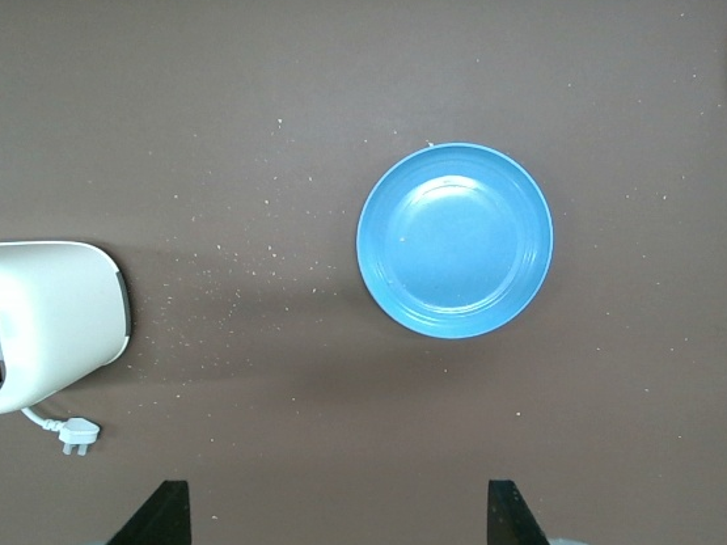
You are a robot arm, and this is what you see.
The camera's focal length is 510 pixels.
### By how much, and which way, is the blue plate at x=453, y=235 off to the side of the gripper?
right: 0.094 m

### For the blue plate, give the up-or-down offset from the gripper's boresight in the wrist image.
up: 0.098 m

### Would the gripper still be short of the blue plate after advancing 0.2 m in the direction it points? (Y/N)
Y

